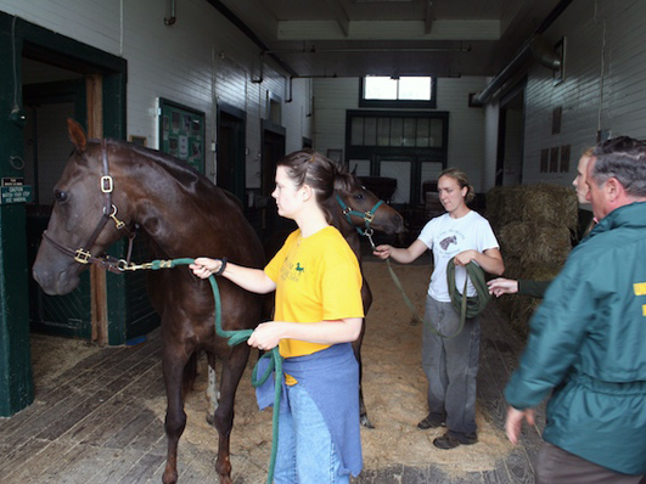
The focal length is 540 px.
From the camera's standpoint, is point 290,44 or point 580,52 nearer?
point 580,52

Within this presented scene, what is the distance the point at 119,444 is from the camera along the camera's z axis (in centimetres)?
291

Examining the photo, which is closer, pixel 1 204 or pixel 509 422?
pixel 509 422

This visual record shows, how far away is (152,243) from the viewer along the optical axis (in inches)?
94.7

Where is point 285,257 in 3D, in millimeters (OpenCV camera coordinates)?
(-130, 52, 1853)

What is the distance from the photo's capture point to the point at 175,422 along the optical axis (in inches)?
93.8

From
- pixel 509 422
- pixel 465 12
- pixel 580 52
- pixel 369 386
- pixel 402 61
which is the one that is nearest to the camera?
pixel 509 422

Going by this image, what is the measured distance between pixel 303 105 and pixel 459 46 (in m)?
4.79

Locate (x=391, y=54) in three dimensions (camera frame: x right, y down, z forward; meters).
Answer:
(1.15, -3.17, 9.02)

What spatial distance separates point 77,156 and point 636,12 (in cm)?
465

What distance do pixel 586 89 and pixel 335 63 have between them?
5024 mm

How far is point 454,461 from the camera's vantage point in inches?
110

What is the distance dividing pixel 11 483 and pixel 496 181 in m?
11.9

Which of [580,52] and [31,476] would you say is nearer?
[31,476]

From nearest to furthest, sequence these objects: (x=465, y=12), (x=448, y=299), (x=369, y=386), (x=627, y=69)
(x=448, y=299) < (x=369, y=386) < (x=627, y=69) < (x=465, y=12)

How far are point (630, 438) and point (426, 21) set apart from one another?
710 cm

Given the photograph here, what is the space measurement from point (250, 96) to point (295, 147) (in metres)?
3.50

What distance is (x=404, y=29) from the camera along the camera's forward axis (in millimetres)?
7950

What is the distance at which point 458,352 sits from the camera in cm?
295

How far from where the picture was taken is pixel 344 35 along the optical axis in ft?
26.2

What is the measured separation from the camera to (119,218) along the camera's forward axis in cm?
201

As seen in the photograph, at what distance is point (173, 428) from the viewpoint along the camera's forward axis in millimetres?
2393

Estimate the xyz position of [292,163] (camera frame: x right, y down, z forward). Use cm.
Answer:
(-9, -23, 160)
